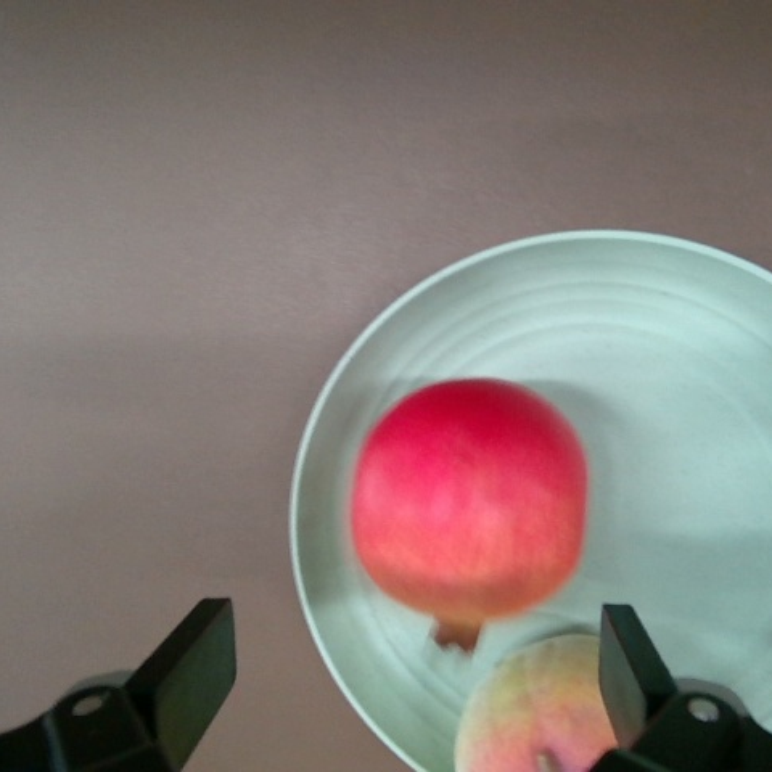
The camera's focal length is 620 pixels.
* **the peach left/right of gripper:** Right.
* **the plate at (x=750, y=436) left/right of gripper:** Right.
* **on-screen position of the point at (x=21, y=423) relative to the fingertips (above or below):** Above.
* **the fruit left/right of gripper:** Right.
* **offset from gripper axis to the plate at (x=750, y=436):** 11.7 centimetres to the right, 3.4 centimetres up.
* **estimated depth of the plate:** 22.8 centimetres.
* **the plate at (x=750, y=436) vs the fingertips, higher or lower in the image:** Higher.
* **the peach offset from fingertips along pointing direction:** 2.8 centimetres.
